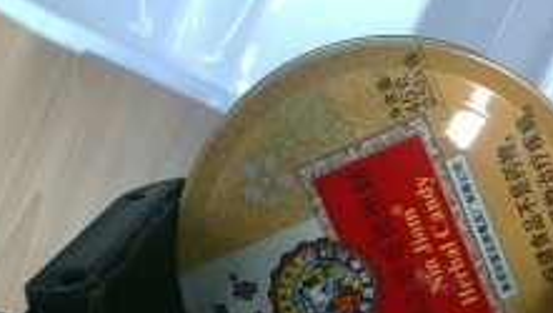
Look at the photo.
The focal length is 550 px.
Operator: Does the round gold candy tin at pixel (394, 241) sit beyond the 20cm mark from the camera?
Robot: No
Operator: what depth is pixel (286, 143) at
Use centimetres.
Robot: About 8.1cm
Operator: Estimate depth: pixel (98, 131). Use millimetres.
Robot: About 303mm
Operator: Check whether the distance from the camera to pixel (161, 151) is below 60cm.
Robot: Yes
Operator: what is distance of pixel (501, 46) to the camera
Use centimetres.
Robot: About 26.0cm
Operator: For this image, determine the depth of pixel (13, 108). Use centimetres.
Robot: About 31.4cm
